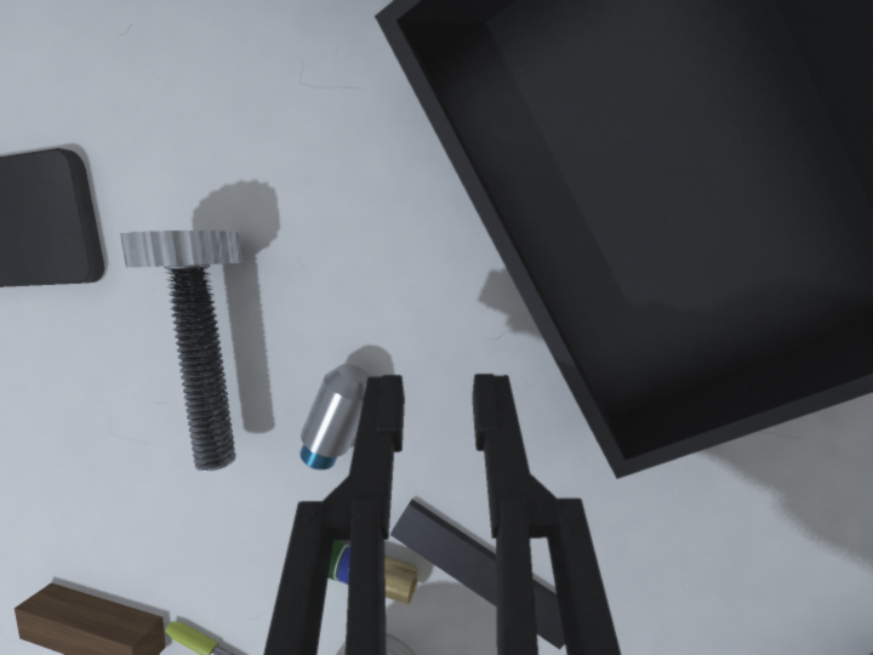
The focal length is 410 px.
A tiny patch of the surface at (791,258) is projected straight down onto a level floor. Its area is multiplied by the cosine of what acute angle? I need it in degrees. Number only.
0
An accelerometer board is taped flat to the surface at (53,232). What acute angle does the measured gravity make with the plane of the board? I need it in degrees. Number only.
90
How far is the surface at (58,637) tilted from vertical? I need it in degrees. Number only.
90
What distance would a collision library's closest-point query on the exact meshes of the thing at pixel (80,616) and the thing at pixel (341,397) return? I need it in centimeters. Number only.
19
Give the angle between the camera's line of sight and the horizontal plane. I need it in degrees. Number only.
73
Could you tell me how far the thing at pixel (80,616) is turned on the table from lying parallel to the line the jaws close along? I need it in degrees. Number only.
4
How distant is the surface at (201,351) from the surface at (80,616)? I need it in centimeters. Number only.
24
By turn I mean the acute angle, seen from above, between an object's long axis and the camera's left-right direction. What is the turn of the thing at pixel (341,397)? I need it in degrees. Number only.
64
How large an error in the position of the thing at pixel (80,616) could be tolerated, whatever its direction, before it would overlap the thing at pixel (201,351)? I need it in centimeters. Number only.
16
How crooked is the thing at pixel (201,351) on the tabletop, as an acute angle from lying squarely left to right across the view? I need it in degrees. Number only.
88
